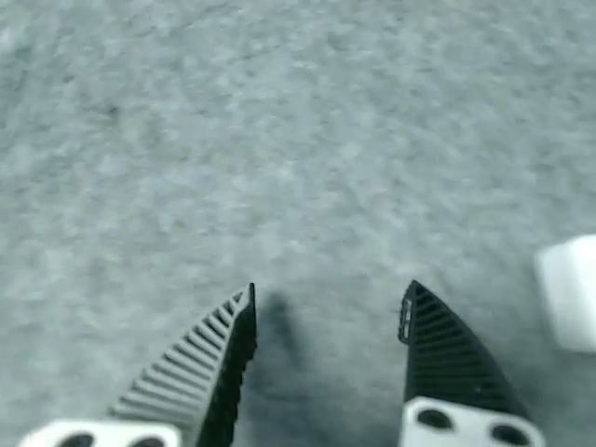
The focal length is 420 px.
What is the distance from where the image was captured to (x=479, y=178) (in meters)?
0.125

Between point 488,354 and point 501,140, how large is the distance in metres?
0.067

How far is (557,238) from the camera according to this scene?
0.121 meters

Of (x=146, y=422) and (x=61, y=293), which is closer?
(x=146, y=422)

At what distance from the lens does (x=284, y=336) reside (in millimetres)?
123

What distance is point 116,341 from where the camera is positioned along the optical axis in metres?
0.127

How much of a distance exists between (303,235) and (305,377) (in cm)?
4.1

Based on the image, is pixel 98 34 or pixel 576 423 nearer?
pixel 576 423

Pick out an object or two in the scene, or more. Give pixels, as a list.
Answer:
- white block (568,292)

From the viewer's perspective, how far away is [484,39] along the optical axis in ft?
0.434

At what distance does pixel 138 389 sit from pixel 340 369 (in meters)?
0.058

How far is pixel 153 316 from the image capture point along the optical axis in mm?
128

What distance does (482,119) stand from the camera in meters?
0.128

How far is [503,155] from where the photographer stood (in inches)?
4.96

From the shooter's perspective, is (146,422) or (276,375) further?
(276,375)

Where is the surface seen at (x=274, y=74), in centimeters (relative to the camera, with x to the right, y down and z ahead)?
(-0.7, -4.9, 13.8)

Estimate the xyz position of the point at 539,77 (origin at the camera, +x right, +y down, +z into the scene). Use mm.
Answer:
(75, -45, 129)

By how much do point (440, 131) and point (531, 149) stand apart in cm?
2.7
